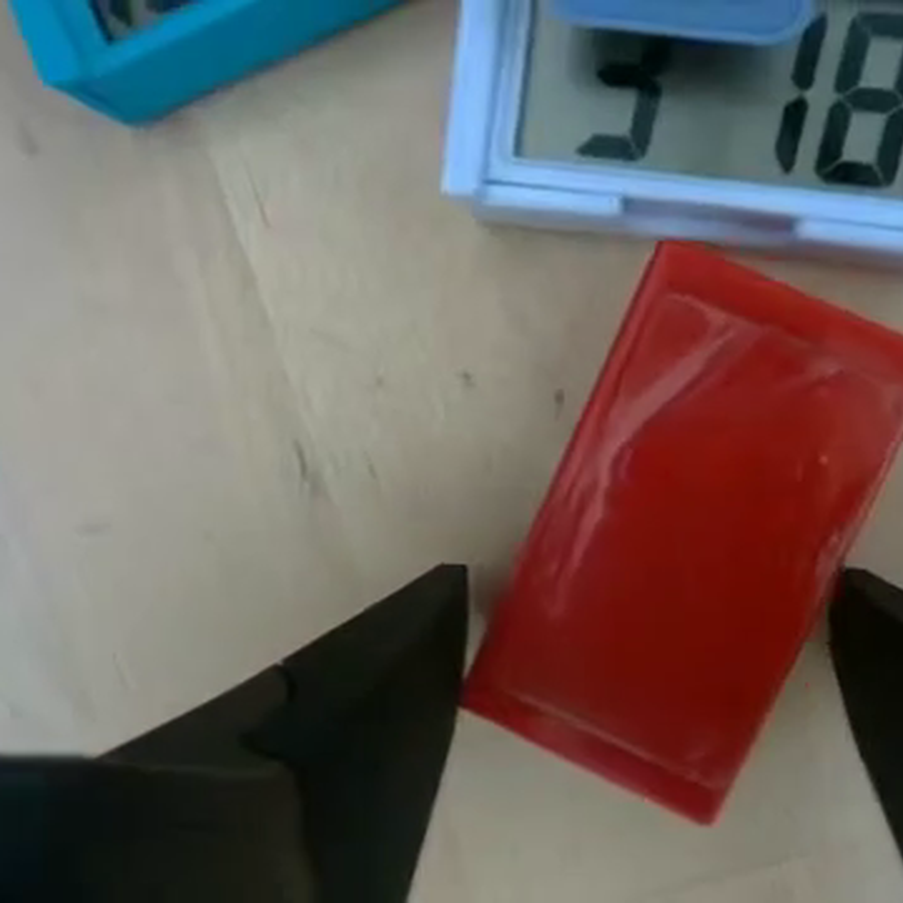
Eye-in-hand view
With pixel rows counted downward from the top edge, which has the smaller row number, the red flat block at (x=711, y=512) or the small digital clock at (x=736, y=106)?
the small digital clock

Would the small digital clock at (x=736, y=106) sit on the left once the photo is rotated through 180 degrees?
yes

